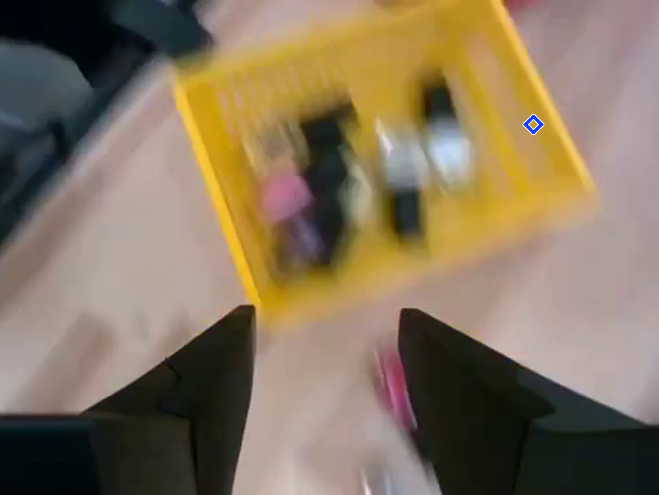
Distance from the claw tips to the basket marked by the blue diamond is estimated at 151 mm.
